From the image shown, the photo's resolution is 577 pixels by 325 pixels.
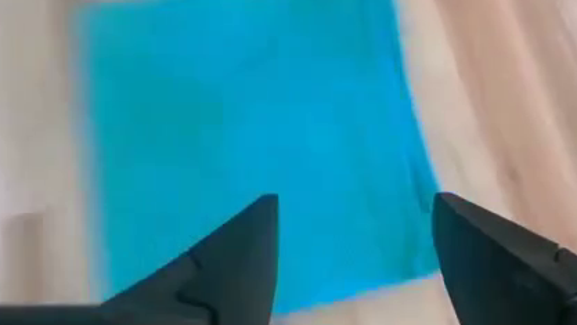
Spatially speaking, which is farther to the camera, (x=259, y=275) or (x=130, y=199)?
(x=130, y=199)

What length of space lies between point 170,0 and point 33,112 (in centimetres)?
8.2

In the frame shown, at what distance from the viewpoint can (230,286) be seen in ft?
0.214

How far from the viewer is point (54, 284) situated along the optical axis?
0.192 meters

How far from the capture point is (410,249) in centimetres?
20.6

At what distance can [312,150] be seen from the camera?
8.34 inches

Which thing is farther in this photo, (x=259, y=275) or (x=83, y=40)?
(x=83, y=40)

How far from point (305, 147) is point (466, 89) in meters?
0.093

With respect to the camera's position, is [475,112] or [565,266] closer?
[565,266]

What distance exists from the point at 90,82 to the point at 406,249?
0.541ft

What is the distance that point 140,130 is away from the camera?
208mm

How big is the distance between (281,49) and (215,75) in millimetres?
35

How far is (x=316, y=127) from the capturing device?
214mm

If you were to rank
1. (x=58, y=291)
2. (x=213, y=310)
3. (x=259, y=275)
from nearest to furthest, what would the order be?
(x=213, y=310), (x=259, y=275), (x=58, y=291)

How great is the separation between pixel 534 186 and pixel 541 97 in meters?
0.050

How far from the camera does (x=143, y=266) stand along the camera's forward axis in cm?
19.5

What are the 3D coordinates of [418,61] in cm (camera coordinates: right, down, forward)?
(6.9, -5.3, 23.1)

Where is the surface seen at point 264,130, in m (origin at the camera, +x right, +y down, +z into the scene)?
(-0.011, -0.015, 0.212)

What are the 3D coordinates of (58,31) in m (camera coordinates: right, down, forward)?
(-0.109, -0.063, 0.215)

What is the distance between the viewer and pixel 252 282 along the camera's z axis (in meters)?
0.078

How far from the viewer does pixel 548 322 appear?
63 millimetres

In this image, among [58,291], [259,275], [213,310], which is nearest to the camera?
[213,310]

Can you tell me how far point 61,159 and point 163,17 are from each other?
3.22 inches
